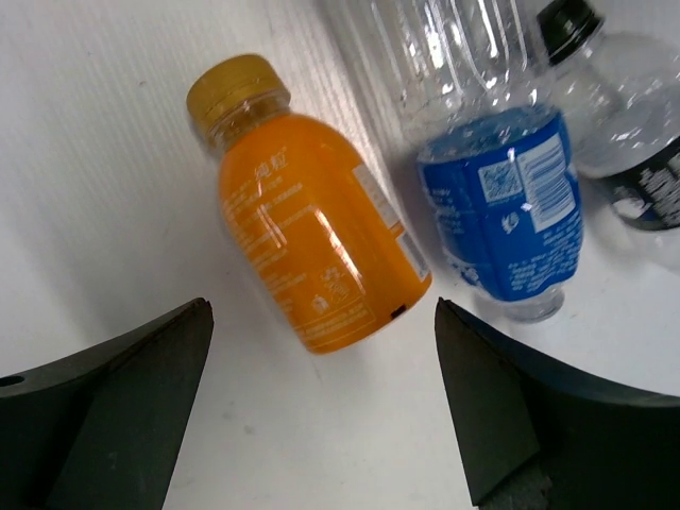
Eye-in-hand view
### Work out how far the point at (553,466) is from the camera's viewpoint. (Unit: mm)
About 68 millimetres from the camera.

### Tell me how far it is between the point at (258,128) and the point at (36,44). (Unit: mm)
Just about 110 millimetres.

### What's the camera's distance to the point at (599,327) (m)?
0.26 metres, roughly.

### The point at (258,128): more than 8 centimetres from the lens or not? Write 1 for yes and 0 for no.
1

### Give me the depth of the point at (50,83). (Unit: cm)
Around 18 centimetres.

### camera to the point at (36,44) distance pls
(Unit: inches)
7 inches, roughly.

